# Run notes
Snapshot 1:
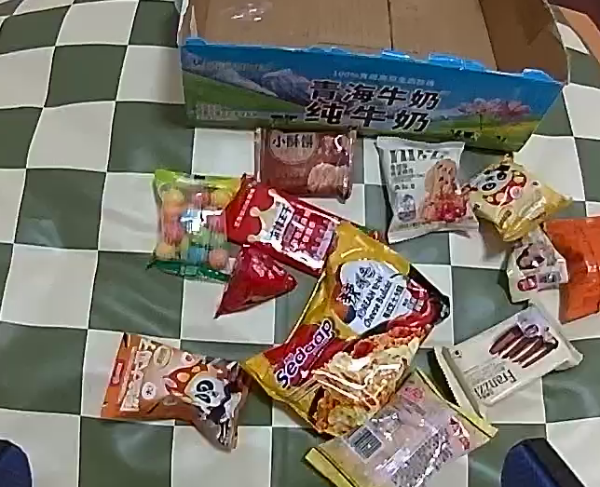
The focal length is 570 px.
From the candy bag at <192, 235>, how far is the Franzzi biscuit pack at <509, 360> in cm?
29.5
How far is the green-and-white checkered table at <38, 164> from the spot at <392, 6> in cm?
42.6
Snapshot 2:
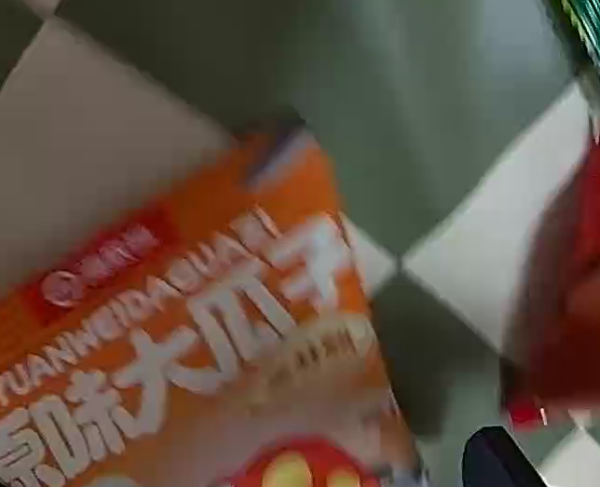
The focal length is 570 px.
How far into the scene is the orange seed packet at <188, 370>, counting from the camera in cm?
9.2
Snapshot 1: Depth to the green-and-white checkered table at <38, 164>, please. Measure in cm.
49.5
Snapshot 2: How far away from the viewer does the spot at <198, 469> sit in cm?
9.2
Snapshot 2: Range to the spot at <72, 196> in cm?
8.5
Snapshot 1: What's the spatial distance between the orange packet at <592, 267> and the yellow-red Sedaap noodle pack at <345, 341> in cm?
25.6
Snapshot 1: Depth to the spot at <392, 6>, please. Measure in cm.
62.2
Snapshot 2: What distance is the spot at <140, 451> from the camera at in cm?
9.0
